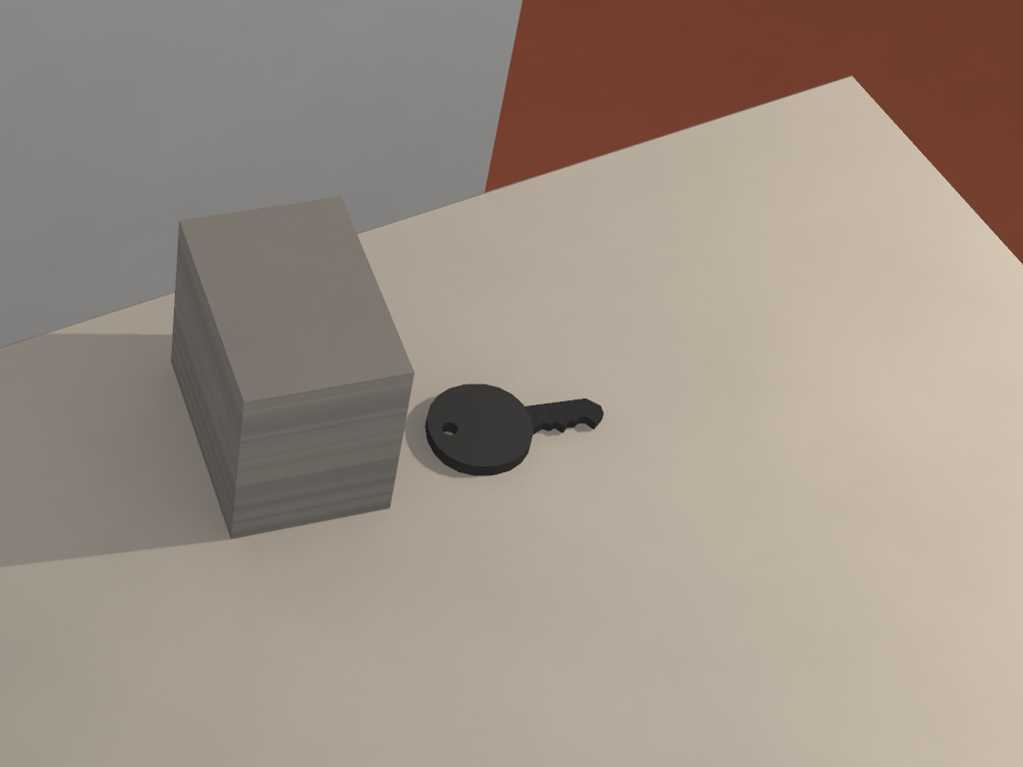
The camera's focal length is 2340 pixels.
Need depth of the spot at pixel x=264, y=653 from the camera. In centimetres, please. Roughly is fine. Answer: 52
Is it more than 40 centimetres from the camera to the block at pixel x=288, y=366? (Y/N) Answer: Y
What distance is the key at pixel x=496, y=426 from the camera at? In centimetres, please. Roughly is fine. Answer: 57
What's the distance to the spot at pixel x=401, y=298 from the camera position? In centimetres, please. Roughly is fine. Answer: 60
What depth would a depth sensor at the camera report for the spot at pixel x=232, y=458? In centimetres, please. Roughly is fine. Answer: 52
Checking: how far is the spot at pixel x=232, y=458 from the spot at pixel x=843, y=571? In centimetres, please. Roughly is fine. Answer: 15
What's the camera depth reading for the spot at pixel x=257, y=436? In centimetres, please. Roughly is fine. Answer: 51
